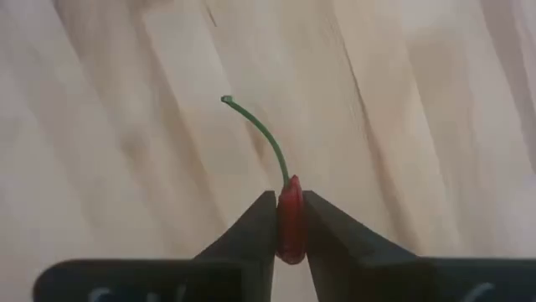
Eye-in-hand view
### How far left/right must the TCP travel to sit in line with the small red stemmed cherry at (290, 228), in cm?
left by 0.2 cm

